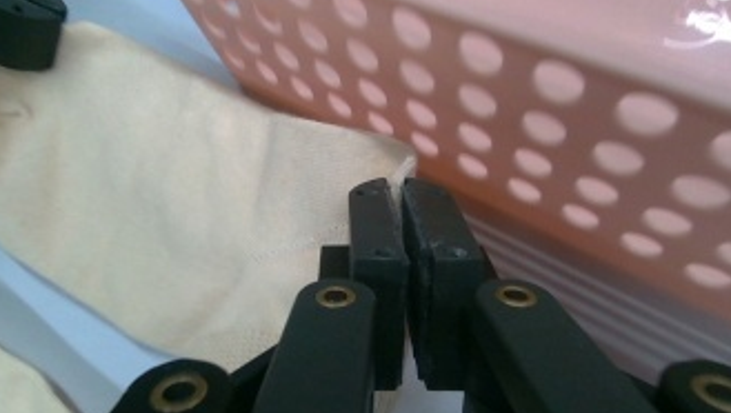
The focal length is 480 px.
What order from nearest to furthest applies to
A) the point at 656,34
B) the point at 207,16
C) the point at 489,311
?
the point at 489,311
the point at 207,16
the point at 656,34

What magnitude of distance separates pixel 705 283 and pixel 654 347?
0.94 inches

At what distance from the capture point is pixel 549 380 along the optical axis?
0.057 m

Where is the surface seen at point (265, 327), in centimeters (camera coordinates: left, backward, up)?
(2.9, -14.0, -3.5)

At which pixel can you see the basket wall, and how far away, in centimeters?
(607, 96), 8.1 centimeters

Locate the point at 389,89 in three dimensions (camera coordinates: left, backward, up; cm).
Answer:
(-0.6, -12.2, 3.0)

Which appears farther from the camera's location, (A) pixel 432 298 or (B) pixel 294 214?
(B) pixel 294 214

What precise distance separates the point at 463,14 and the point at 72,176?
6.21 inches

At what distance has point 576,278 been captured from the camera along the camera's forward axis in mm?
140

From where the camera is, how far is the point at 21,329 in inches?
6.24

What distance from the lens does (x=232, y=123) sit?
166 mm

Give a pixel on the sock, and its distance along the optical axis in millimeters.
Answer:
(163,205), 170 millimeters

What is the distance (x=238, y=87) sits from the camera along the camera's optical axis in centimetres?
18.8

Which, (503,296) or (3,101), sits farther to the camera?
(3,101)

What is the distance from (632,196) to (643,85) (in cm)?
3.5

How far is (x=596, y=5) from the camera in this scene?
0.175 metres

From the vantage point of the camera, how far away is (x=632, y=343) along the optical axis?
131 mm

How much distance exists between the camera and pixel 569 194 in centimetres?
11.6
